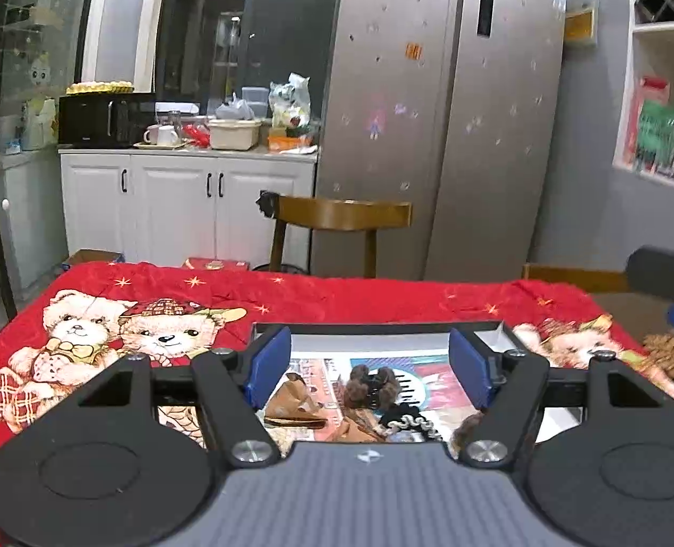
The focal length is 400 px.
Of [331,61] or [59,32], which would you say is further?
[59,32]

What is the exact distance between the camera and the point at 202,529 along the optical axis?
4.4 centimetres

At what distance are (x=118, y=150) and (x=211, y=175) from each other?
0.50 metres

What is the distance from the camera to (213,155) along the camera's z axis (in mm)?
1684

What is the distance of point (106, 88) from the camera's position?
5.106 ft

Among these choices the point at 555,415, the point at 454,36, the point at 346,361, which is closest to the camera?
the point at 555,415

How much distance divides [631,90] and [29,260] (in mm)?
2781

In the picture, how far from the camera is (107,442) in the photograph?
0.06 m

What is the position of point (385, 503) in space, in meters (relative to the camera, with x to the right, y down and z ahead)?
(0.006, 0.033, 0.050)

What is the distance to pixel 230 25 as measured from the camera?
184.0 centimetres

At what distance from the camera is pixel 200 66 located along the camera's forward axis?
6.322ft

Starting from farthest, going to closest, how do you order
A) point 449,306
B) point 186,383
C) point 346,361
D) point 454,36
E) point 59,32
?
point 59,32 → point 454,36 → point 449,306 → point 346,361 → point 186,383

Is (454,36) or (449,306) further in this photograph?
(454,36)

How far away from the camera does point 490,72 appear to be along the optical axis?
125.6 cm

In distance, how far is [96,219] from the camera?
5.772 feet

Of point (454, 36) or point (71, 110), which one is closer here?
point (454, 36)

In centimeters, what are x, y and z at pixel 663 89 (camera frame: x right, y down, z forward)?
(107.8, -59.3, 88.1)

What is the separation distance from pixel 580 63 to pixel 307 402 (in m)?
1.62

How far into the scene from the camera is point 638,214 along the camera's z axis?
39.38 inches

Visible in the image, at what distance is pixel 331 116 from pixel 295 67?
2.839ft

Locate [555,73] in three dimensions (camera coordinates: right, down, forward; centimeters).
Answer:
(85.9, -78.6, 125.9)

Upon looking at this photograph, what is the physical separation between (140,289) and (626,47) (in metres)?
1.58

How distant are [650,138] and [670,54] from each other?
14.11 inches
